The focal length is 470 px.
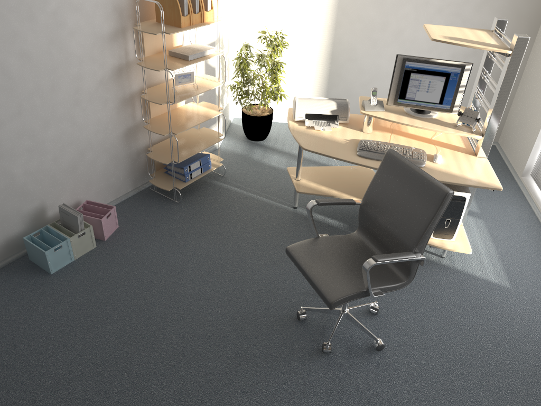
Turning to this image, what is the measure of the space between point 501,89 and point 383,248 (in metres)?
1.35

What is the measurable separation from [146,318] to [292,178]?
1.61 metres

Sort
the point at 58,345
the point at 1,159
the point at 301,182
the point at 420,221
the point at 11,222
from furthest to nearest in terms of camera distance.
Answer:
the point at 301,182
the point at 11,222
the point at 1,159
the point at 58,345
the point at 420,221

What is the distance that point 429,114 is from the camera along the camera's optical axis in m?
3.47

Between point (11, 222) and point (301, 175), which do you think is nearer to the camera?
point (11, 222)

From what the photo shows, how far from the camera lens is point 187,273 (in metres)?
3.23

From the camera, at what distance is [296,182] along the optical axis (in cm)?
376

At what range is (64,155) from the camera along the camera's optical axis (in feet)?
10.8

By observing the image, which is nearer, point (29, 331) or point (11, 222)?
point (29, 331)

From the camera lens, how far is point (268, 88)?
4.57 metres

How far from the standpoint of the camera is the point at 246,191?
4138 mm

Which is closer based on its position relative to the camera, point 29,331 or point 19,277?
point 29,331

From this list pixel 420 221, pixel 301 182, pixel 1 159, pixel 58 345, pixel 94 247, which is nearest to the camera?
pixel 420 221

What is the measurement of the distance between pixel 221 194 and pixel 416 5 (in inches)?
104

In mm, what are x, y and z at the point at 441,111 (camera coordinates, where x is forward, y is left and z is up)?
(3433, -1252, 668)

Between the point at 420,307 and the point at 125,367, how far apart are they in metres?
1.87

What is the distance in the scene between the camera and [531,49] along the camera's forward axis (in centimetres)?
462

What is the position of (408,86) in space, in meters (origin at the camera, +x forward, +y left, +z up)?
(3.38, -0.99, 0.84)

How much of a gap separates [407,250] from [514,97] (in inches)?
131

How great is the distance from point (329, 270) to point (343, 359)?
58 cm

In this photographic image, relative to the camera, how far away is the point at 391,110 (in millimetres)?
3527

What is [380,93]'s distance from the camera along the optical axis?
5.07m

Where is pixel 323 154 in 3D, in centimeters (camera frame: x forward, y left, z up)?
(323, -37, 34)
